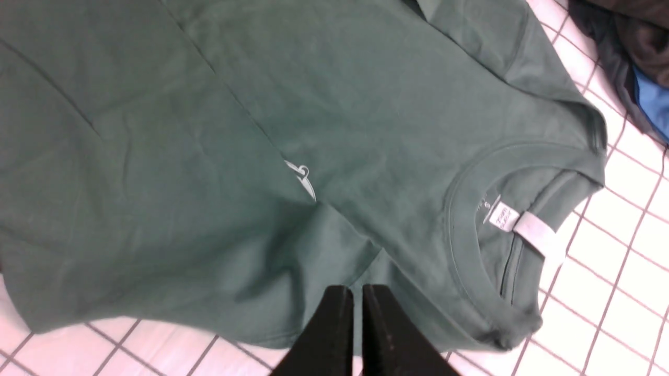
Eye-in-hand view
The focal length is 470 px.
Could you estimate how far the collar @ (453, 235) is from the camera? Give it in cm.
about 37.6 cm

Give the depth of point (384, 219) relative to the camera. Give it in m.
about 0.370 m

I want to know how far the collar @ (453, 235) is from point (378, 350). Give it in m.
about 0.300 m

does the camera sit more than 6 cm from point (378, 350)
yep

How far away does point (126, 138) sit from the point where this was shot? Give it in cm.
about 35.4 cm

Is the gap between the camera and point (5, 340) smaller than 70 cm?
yep

